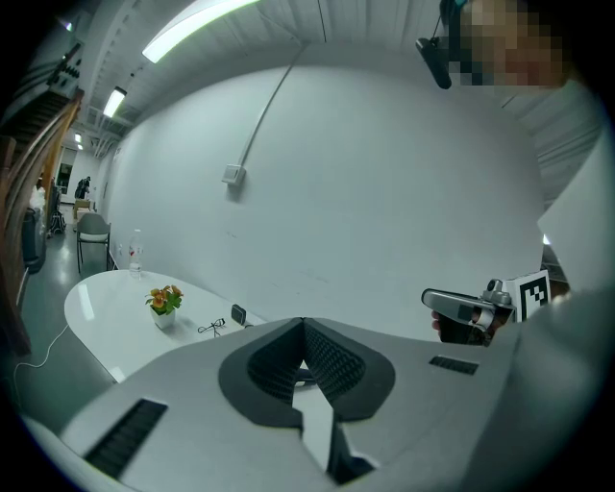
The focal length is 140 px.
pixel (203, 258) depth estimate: 64.1 cm.
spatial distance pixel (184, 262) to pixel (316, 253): 73.6 cm.
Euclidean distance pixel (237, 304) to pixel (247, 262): 20.8 cm.
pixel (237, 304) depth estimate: 60.7 cm.
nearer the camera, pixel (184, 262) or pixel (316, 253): Pixel (316, 253).
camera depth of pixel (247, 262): 59.3 cm.
